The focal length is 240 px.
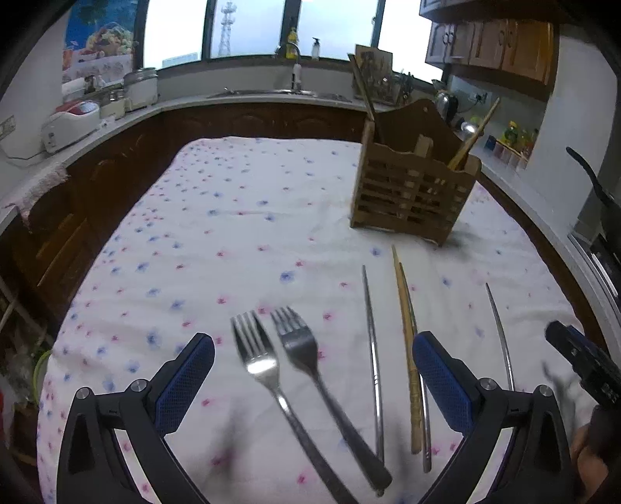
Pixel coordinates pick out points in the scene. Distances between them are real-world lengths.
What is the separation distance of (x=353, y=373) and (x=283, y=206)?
280mm

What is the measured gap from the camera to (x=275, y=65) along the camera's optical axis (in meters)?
1.381

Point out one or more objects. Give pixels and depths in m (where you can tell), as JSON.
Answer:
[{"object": "thin steel chopstick", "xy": [373, 361], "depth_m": 0.234}, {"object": "pale wooden chopstick", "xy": [408, 349]}]

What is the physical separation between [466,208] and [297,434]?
59.1cm

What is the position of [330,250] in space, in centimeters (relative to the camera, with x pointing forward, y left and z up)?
(33.5, -2.7, 1.4)

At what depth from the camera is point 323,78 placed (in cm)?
147.9

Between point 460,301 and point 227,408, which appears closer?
point 227,408

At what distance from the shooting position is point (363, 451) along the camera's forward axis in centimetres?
16.2

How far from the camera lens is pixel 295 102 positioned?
1.110m

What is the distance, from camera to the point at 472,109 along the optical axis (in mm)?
1270

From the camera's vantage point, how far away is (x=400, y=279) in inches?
12.16

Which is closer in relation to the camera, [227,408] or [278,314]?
[227,408]

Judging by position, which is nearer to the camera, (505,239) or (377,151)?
(377,151)

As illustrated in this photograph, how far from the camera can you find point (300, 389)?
207 millimetres

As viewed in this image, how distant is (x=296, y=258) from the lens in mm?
322

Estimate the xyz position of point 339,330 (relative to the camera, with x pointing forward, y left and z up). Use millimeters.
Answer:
(258, -31, -77)

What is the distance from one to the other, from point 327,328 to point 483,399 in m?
0.209

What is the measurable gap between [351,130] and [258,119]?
528 millimetres
